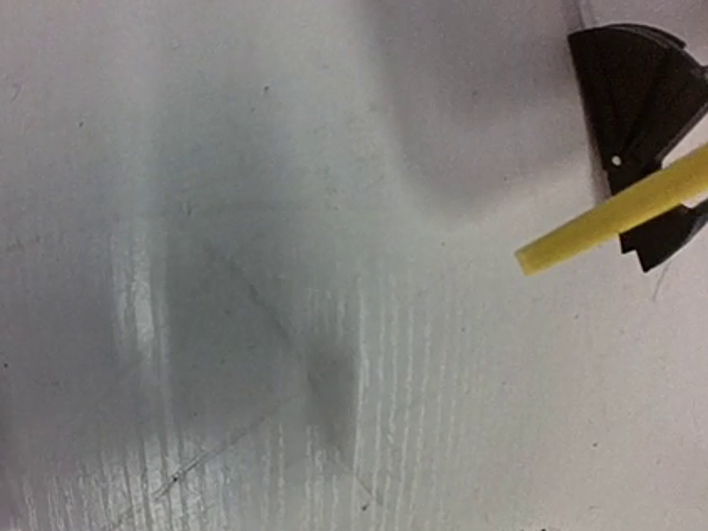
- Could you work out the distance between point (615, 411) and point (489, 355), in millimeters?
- Roughly 85mm.
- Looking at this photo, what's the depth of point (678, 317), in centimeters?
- Roughly 22.2cm.
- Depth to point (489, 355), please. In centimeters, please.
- Roughly 15.9cm.
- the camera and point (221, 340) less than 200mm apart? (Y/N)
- Y.
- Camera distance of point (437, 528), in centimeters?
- Roughly 16.2cm.
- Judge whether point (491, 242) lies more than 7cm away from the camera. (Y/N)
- Y.
